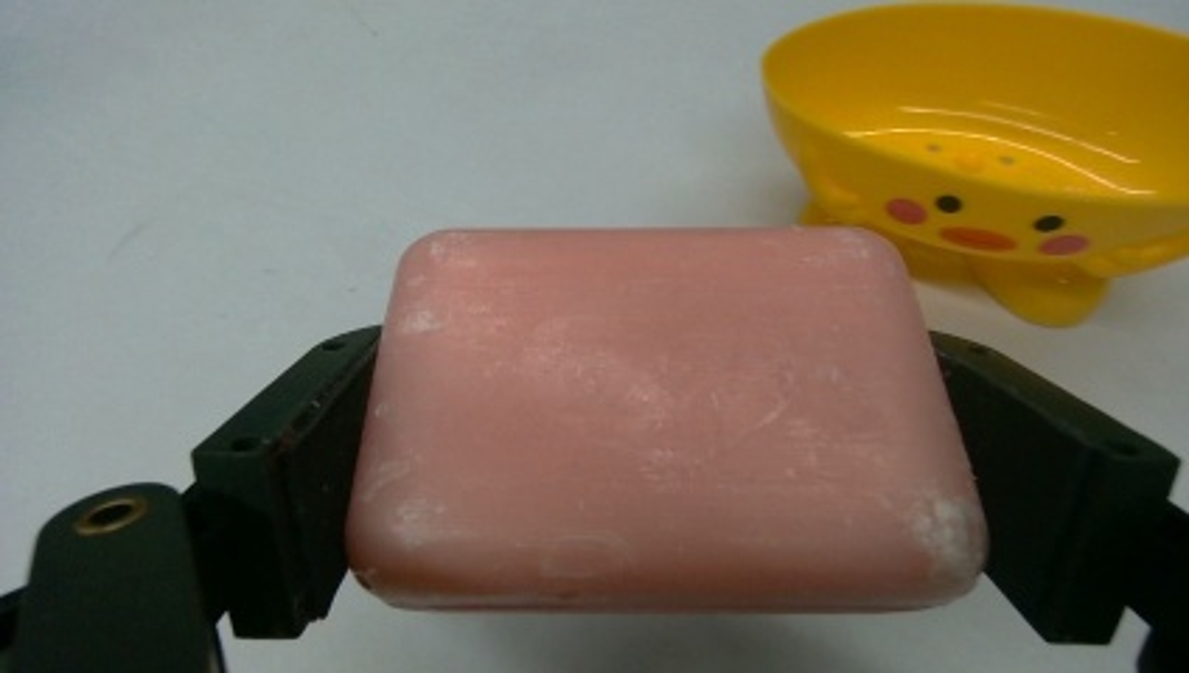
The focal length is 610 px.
Measured across, the pink soap near (x=663, y=441) comes to 4.7 centimetres.
The estimate for the length of the pink soap near (x=663, y=441) is 6.8 centimetres.
